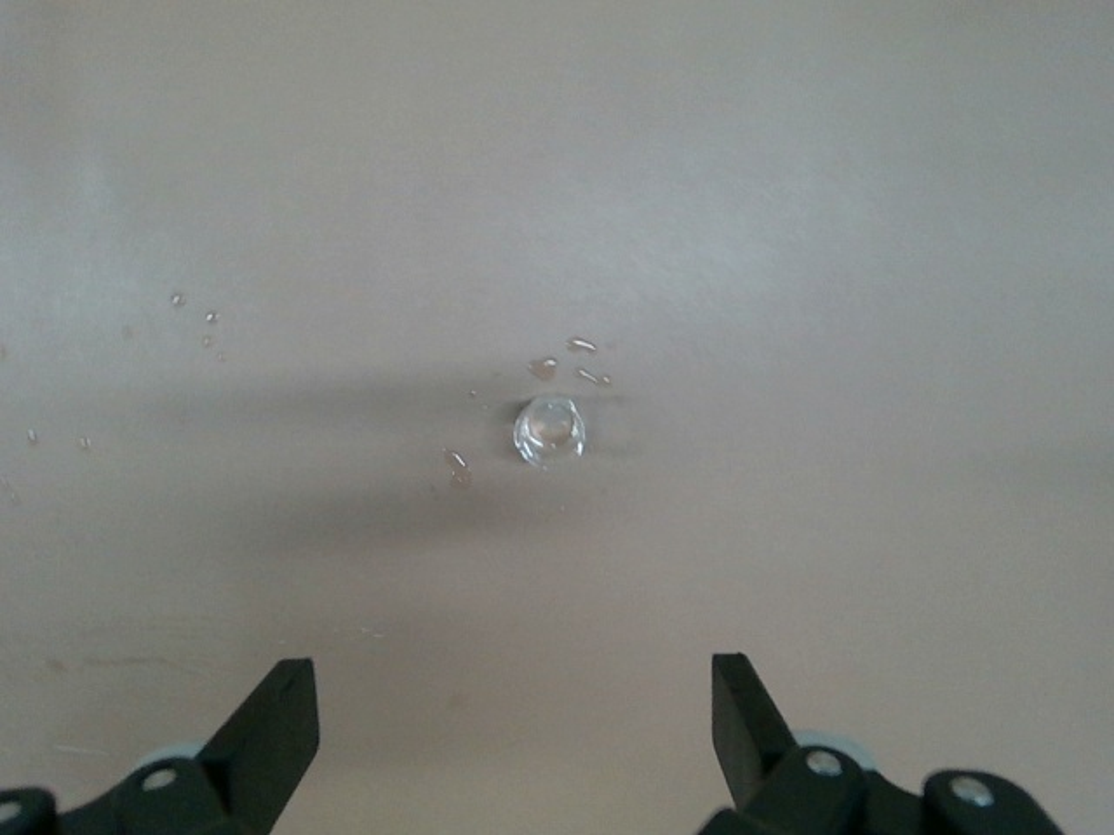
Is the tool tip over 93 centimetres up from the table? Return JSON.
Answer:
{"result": false}
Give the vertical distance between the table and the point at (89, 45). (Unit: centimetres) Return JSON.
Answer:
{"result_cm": 0.0}
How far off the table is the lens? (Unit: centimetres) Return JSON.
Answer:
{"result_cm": 53.1}
